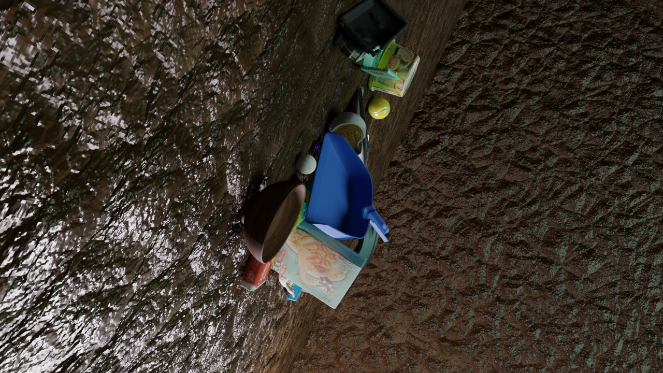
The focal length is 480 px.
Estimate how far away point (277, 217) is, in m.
0.763
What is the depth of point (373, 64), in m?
1.060
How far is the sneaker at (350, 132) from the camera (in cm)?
113.4
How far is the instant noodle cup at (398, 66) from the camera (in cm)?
128.9
